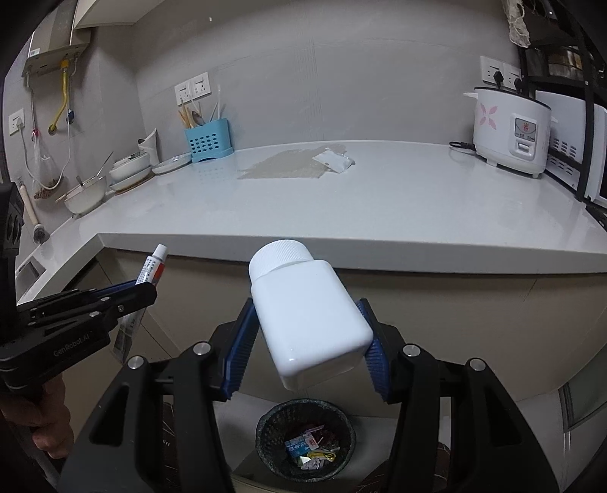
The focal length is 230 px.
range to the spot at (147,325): 0.52 metres.
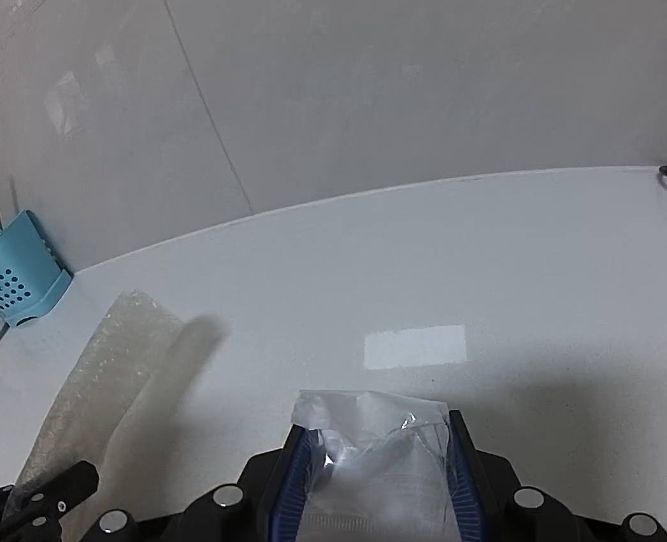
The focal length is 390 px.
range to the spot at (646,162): 0.27 metres.
